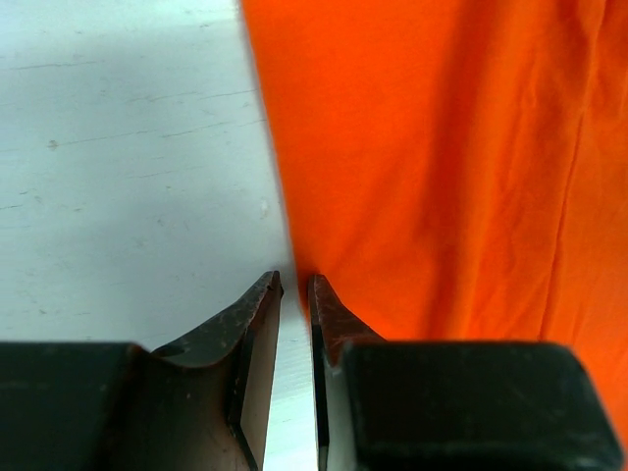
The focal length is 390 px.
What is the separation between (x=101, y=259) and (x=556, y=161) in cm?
17.8

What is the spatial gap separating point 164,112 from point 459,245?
12.0cm

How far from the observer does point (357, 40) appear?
0.414ft

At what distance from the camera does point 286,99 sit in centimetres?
12.9

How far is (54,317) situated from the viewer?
14.1cm

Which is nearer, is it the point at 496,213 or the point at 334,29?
the point at 334,29

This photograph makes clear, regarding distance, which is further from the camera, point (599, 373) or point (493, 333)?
point (599, 373)

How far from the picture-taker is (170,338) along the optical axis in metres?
0.153

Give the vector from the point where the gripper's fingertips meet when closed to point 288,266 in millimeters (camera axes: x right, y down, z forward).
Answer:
(-2, -6, 2)

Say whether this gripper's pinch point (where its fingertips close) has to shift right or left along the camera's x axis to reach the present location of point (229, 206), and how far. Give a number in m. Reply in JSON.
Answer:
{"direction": "left", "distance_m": 0.022}

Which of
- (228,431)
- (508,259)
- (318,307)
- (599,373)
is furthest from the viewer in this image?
(599,373)

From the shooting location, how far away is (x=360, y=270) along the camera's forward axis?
0.508 ft

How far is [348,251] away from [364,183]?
0.028 m

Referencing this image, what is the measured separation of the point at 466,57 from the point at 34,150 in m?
0.147

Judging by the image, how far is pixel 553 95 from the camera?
5.69 inches

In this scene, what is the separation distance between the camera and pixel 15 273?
0.436ft

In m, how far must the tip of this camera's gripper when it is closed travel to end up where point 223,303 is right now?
0.029

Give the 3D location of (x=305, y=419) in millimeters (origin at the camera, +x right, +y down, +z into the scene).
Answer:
(0, 86, 182)

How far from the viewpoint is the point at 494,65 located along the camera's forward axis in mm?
133

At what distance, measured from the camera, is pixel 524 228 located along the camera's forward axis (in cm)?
16.1

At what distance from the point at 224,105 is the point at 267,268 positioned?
0.061 metres

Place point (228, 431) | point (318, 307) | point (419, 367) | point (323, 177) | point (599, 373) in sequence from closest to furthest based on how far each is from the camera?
1. point (419, 367)
2. point (228, 431)
3. point (318, 307)
4. point (323, 177)
5. point (599, 373)

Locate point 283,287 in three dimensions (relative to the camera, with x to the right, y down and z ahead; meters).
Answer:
(-0.009, 0.019, 0.154)

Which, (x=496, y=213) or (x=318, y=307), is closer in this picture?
(x=318, y=307)

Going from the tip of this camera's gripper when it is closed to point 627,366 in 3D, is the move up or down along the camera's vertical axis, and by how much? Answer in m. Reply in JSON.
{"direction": "down", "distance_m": 0.051}

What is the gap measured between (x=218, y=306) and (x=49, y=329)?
0.205 ft

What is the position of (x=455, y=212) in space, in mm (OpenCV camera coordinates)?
(59, -11, 151)
